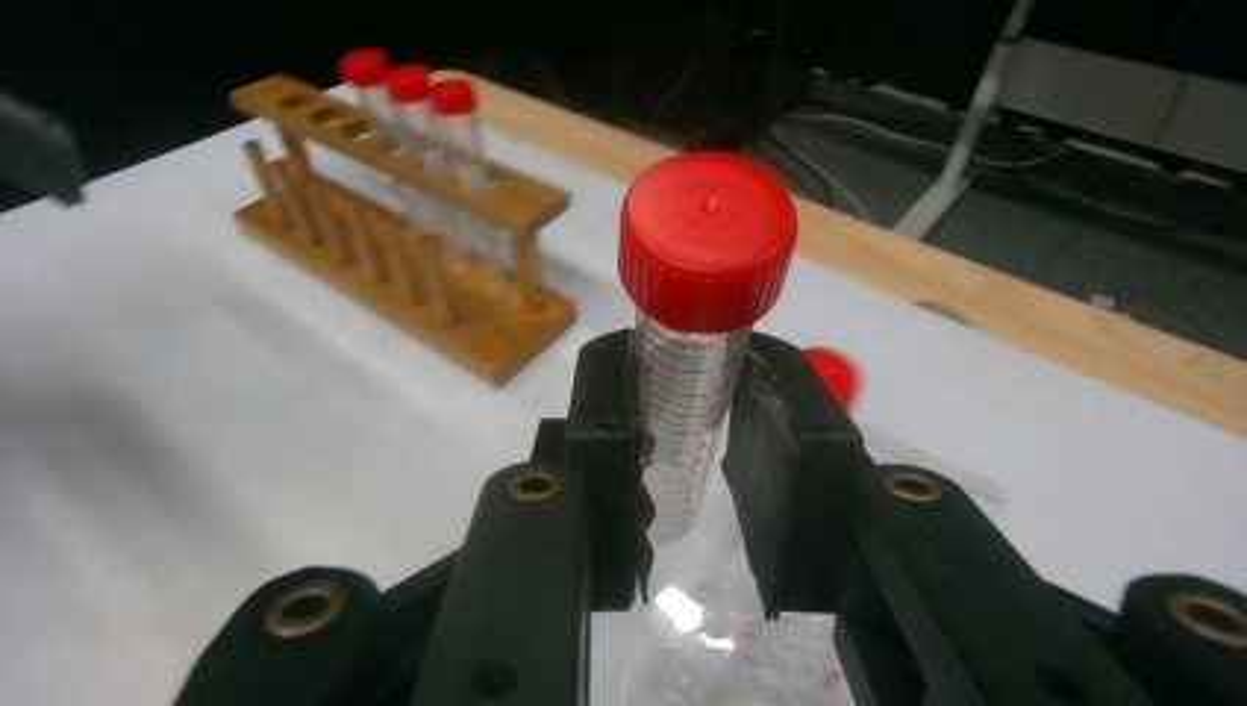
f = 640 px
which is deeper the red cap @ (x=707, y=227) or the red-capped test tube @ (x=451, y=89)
The red-capped test tube.
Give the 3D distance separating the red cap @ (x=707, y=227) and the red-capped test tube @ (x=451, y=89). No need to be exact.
Roughly 26 centimeters.
